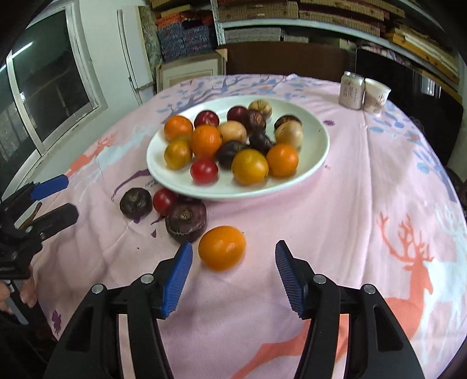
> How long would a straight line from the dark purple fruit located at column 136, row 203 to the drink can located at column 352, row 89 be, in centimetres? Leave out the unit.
49.4
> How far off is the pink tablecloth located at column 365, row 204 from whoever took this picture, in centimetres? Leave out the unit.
16.8
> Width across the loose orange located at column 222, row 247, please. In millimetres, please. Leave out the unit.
40
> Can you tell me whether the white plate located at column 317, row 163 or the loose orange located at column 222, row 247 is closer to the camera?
loose orange
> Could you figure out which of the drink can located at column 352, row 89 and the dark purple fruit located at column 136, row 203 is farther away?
drink can
